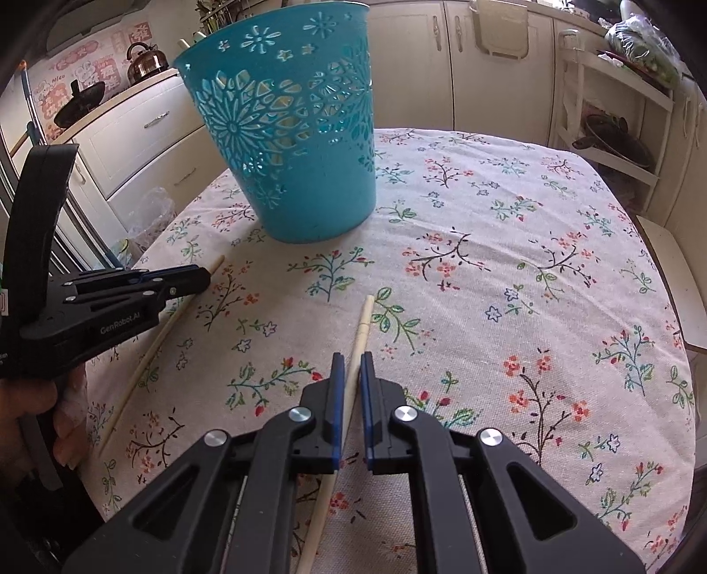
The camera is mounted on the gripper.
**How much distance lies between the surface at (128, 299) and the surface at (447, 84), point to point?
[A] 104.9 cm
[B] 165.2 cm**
[A]

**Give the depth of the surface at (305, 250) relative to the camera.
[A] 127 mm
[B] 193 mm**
[B]

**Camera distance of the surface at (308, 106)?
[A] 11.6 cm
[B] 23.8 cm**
[A]

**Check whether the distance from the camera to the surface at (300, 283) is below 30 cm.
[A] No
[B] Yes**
[B]

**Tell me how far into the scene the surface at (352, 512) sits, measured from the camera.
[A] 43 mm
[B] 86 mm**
[B]

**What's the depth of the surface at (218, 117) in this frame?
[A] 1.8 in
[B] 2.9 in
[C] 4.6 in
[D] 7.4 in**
[C]

